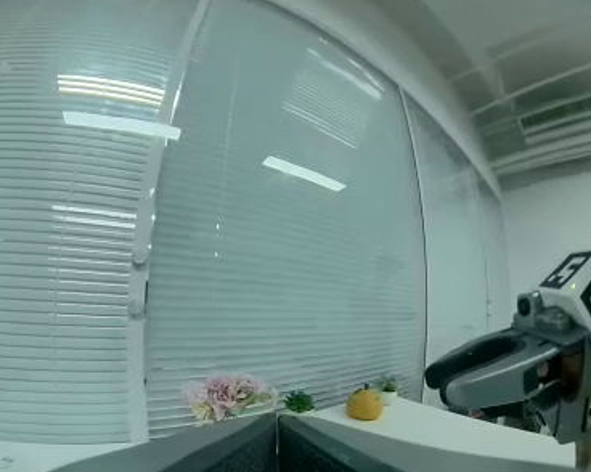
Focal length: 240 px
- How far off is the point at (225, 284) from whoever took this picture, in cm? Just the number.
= 52.1
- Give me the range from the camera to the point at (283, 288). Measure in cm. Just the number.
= 60.5
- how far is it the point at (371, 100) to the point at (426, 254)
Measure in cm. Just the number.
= 77.3
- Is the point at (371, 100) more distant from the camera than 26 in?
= Yes.
